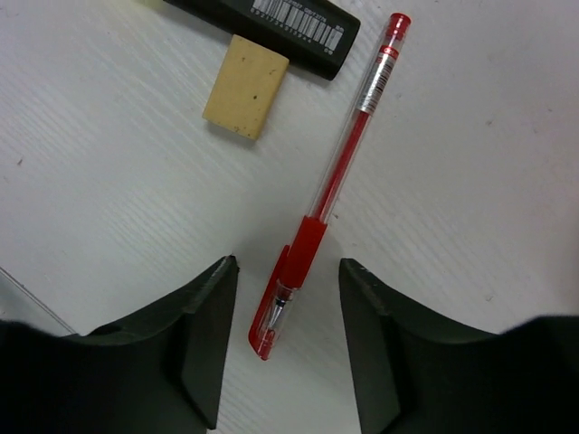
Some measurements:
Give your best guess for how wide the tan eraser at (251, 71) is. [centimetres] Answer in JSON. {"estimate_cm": 2.1}
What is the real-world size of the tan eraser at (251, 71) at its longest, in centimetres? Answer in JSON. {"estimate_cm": 3.1}
